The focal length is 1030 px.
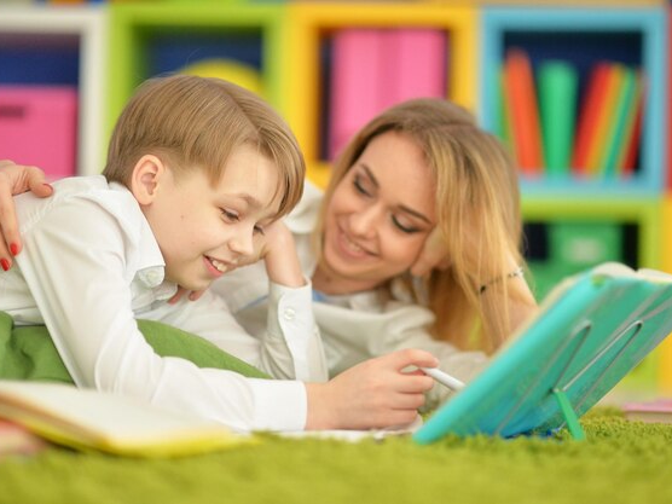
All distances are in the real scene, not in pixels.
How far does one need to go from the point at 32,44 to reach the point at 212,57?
0.55m

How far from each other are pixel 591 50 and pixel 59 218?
2378 mm

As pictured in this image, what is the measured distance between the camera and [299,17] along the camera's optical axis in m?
2.87

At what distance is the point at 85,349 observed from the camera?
3.35ft

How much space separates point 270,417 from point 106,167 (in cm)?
44

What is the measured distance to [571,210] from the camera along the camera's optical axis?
9.19ft

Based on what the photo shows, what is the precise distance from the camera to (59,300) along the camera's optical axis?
105 centimetres

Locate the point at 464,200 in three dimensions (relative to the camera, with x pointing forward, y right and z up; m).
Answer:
(1.59, 0.20, 0.08)

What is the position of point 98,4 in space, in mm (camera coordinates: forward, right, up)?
(2893, -667, 696)

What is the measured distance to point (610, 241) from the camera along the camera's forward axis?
2.83 m

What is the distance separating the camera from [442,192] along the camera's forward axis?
5.17 ft

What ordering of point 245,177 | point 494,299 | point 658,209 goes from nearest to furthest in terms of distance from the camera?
point 245,177 < point 494,299 < point 658,209

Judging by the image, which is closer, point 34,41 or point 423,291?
point 423,291

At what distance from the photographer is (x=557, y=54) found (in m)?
3.17

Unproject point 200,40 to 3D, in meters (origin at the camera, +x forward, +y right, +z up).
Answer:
(3.23, -0.43, 0.66)

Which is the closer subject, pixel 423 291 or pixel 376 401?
pixel 376 401

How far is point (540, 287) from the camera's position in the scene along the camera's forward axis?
2.78 m

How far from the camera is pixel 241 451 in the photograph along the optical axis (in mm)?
814

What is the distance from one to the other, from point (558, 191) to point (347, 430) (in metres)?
1.85

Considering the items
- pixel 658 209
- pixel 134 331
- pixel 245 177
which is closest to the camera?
pixel 134 331

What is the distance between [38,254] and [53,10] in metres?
1.97

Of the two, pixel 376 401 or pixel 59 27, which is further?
pixel 59 27

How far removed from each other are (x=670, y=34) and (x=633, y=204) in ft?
1.57
